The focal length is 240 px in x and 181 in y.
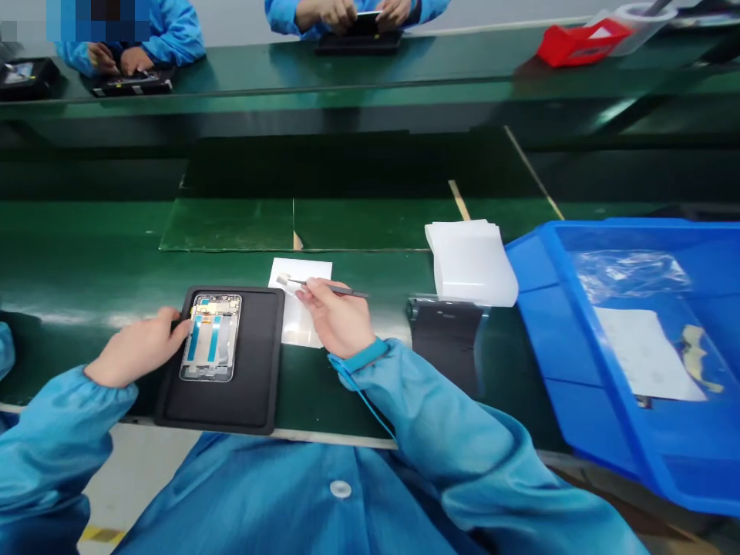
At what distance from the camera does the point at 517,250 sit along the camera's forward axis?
466mm

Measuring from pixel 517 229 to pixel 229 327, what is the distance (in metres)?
0.518

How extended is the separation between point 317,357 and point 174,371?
0.211 metres

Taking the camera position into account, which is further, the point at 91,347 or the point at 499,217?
the point at 499,217

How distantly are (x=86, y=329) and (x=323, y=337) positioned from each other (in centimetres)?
39.7

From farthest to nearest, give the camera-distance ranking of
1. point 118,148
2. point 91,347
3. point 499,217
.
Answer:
point 118,148 → point 499,217 → point 91,347

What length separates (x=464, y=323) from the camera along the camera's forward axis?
41.9 cm

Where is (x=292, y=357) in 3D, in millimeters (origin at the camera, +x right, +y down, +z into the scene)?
(-112, 161, 356)

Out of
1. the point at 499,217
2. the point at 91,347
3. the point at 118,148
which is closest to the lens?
the point at 91,347

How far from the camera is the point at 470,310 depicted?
420 millimetres

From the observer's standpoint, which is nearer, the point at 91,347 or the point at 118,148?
the point at 91,347

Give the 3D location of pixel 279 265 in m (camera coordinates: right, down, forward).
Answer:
(-0.147, -0.027, 0.390)

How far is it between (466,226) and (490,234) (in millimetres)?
40

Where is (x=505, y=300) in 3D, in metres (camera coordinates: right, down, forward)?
(0.186, 0.044, 0.462)

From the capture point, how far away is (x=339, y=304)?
0.998 feet

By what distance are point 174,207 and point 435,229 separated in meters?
0.486

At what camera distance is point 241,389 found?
0.297 metres

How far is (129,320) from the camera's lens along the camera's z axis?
290 millimetres

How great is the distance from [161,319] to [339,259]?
0.296 meters

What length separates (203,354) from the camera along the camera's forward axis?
0.985 feet

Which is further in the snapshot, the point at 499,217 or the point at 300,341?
the point at 499,217

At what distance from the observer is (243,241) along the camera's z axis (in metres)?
0.389

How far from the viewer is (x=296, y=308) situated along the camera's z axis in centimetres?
37.9
